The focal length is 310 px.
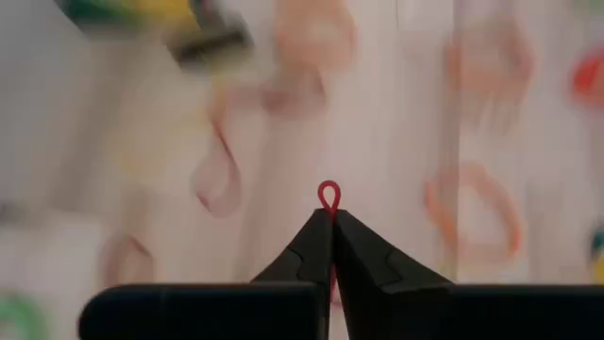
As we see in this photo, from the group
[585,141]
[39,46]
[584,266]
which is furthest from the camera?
[39,46]

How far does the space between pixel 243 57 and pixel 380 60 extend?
0.359ft

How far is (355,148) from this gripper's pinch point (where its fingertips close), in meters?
0.119

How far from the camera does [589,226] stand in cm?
20.2

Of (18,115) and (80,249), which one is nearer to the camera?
(80,249)

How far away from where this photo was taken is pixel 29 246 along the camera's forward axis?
7.96 inches

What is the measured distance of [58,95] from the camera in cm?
23.6

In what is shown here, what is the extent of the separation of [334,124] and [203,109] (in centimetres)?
9.9

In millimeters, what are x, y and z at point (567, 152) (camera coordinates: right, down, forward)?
(189, -15, 217)

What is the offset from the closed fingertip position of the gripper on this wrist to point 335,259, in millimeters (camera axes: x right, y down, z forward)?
(-1, 7, -18)

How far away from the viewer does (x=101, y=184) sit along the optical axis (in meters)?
0.214

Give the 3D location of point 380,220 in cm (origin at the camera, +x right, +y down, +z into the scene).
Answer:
(5.1, 3.2, 20.5)

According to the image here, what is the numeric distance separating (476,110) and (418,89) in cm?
4.5

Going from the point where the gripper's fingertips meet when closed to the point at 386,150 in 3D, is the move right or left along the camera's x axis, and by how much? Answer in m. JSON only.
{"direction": "right", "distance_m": 0.049}

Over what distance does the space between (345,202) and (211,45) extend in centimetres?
16.5

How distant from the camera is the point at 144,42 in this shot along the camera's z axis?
0.249 metres

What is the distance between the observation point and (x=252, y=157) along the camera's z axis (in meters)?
0.219

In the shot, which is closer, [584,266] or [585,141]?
[584,266]

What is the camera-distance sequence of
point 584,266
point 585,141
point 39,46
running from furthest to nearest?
point 39,46, point 585,141, point 584,266

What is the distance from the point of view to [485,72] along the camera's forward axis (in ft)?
0.778

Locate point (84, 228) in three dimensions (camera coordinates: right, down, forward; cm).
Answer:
(-15.0, 3.7, 20.6)

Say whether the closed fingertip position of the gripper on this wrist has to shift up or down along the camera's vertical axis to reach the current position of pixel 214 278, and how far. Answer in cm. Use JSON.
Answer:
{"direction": "down", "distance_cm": 4.8}

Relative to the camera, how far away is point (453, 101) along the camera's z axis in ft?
0.754

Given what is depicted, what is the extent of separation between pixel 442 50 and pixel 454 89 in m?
0.036

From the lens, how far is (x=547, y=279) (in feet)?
0.632

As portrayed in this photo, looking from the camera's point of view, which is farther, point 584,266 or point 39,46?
point 39,46

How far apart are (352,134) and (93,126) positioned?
0.194 metres
